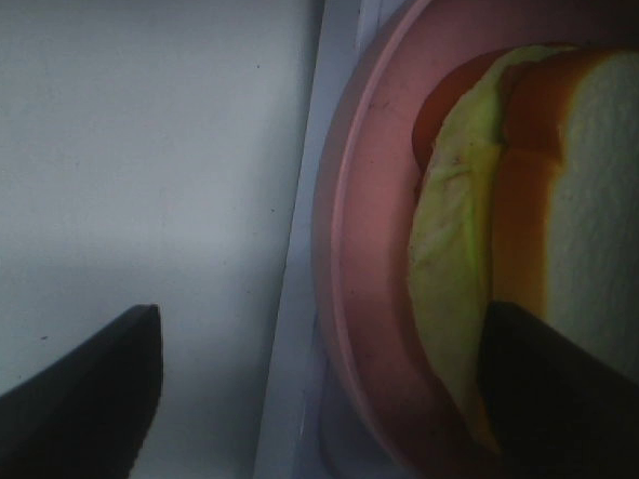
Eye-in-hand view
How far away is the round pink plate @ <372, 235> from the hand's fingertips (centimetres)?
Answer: 6.6
